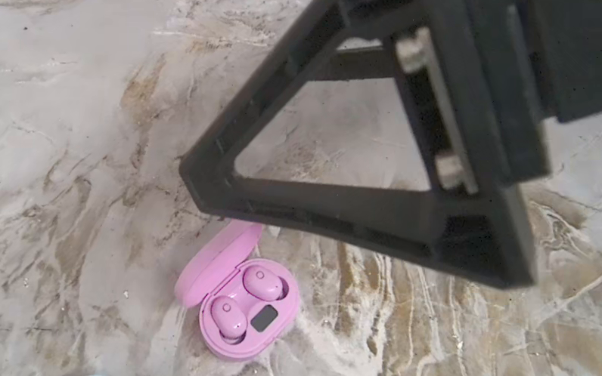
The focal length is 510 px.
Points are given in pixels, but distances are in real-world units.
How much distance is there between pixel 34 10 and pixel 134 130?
140 mm

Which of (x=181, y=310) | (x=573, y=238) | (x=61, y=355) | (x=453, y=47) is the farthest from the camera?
(x=573, y=238)

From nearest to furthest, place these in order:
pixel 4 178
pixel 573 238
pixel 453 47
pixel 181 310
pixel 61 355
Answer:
1. pixel 453 47
2. pixel 61 355
3. pixel 181 310
4. pixel 4 178
5. pixel 573 238

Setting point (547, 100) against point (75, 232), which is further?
point (75, 232)

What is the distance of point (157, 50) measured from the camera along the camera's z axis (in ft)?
1.250

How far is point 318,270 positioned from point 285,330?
41 millimetres

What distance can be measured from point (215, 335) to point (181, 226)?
77 mm

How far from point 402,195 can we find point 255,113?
1.47 inches

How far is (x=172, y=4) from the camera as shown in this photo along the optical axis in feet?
1.347

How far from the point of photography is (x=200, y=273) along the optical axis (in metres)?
0.261

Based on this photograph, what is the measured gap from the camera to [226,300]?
10.35 inches

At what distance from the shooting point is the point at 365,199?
0.123 metres

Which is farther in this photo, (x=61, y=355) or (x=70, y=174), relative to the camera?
(x=70, y=174)

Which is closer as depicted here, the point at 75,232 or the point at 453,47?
the point at 453,47

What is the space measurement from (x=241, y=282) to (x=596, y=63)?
19.9cm

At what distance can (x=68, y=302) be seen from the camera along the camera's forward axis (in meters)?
0.263

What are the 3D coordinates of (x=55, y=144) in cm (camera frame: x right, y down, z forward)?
(-16.3, -2.7, 31.9)

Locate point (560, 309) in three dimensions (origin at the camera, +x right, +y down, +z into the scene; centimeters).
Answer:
(14.4, 6.8, 32.5)

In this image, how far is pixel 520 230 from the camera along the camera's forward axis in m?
0.103

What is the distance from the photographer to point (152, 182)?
318 millimetres

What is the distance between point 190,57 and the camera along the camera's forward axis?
38.3 centimetres

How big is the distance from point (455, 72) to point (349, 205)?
40 millimetres

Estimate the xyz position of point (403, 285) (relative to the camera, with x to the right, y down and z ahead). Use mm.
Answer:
(57, 56, 313)
